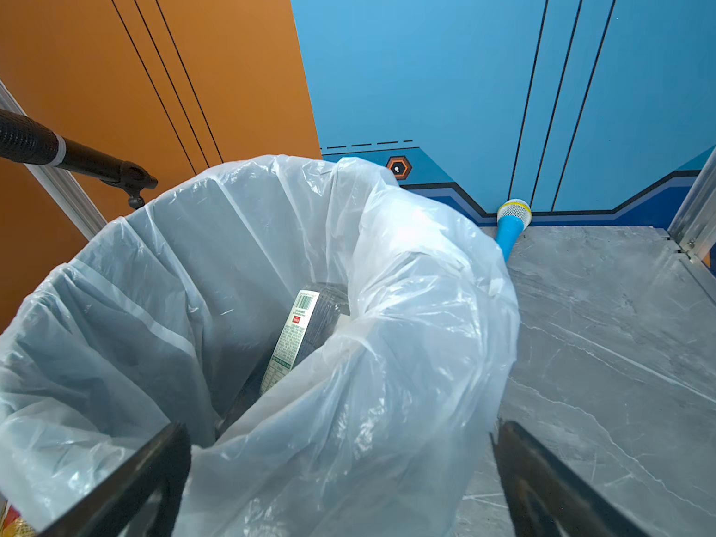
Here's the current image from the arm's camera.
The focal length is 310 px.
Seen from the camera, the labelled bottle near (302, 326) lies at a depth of two hundred ninety millimetres.
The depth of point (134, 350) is two hundred nineteen millimetres.
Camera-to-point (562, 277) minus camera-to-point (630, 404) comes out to one hundred twenty-six millimetres.
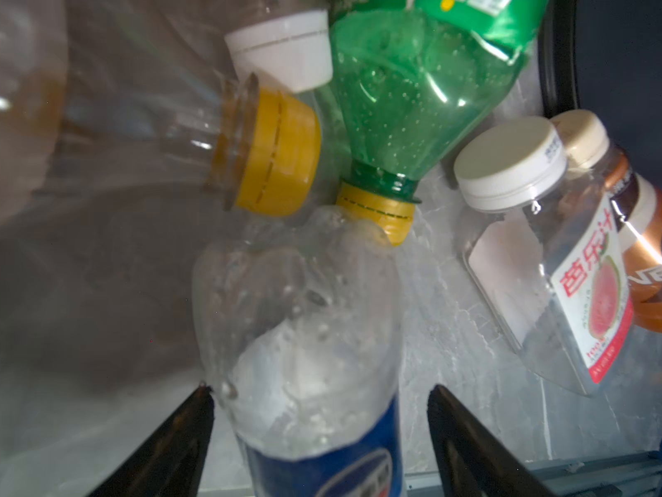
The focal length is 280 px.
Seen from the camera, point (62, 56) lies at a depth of seventy-three millimetres.
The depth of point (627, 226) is one hundred fifty-eight millimetres.
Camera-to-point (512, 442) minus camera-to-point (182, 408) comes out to one hundred fifty-five millimetres.
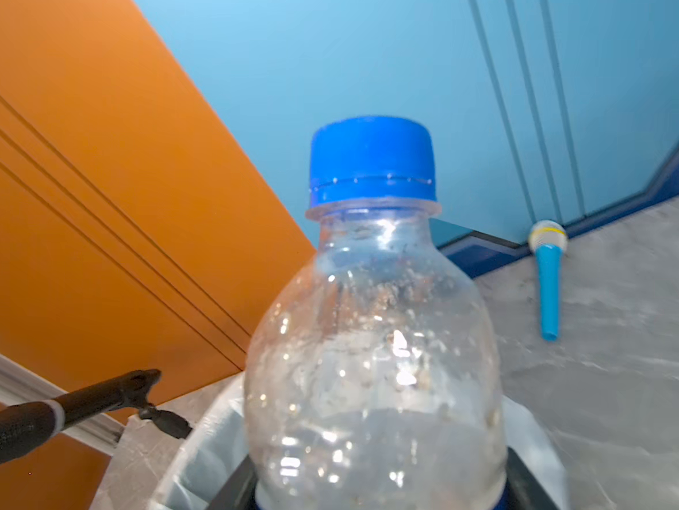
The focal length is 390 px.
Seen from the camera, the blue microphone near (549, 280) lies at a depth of five hundred nine millimetres.
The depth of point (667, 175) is five hundred seventeen millimetres.
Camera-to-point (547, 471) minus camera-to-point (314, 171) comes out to one hundred four millimetres.
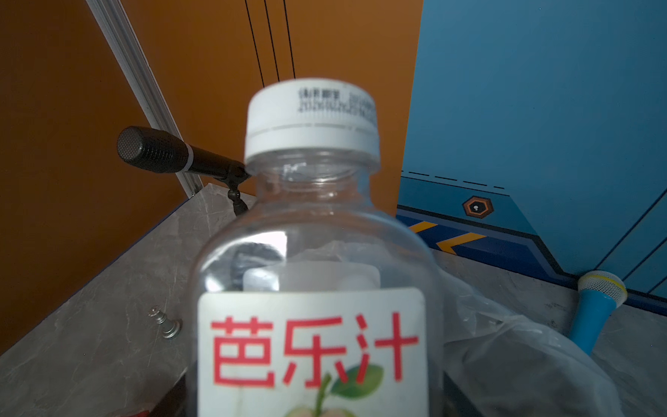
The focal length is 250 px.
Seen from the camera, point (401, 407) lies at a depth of fifty-eight millimetres.
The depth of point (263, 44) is four hundred thirty-three millimetres.
